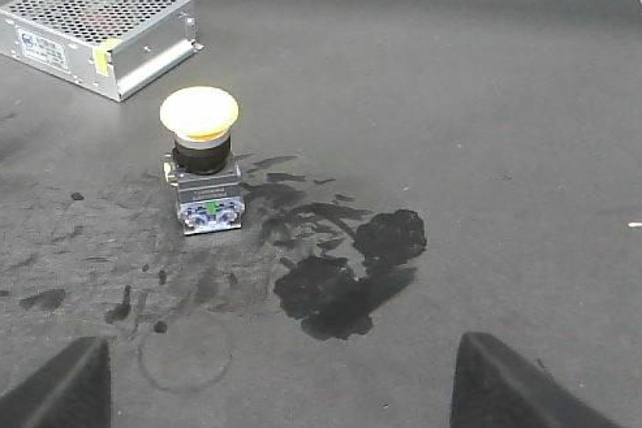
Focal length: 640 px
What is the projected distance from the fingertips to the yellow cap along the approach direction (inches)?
8 in.
